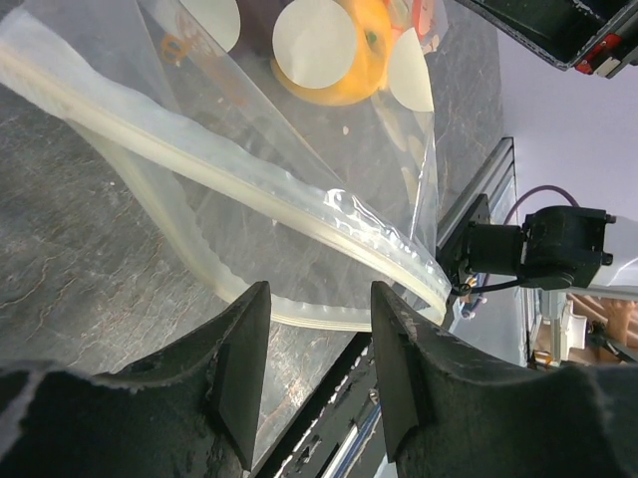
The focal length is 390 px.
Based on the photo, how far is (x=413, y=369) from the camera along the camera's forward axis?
0.08m

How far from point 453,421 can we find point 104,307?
148 millimetres

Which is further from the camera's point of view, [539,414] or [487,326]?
[487,326]

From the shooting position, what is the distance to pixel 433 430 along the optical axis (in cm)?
6.4

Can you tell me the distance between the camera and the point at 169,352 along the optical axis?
0.08 metres

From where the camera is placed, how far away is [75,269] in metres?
0.15

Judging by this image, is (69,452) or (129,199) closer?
(69,452)

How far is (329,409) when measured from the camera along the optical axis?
0.29 m

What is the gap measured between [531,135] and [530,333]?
559 millimetres

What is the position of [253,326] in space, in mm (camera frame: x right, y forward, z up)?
(-20, 110, -25)

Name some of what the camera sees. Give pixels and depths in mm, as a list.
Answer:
- white zip strip (250, 183): 85 mm

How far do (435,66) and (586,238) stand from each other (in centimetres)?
24.0

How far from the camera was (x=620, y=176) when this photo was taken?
2.092ft

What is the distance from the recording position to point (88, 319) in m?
0.15

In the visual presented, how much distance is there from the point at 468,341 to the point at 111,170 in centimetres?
52.2

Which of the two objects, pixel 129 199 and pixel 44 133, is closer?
pixel 44 133

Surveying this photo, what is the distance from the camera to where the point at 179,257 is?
181mm

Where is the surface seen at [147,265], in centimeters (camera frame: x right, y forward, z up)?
(-7.8, 17.0, -1.2)
